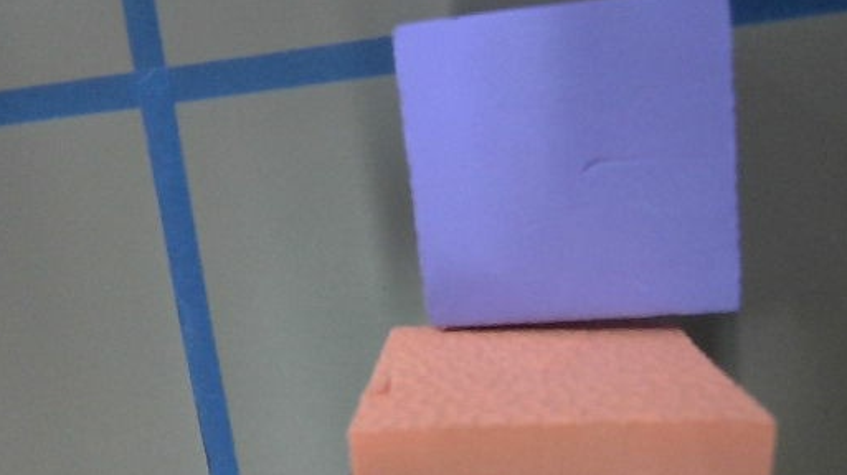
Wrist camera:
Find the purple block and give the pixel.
x=570, y=178
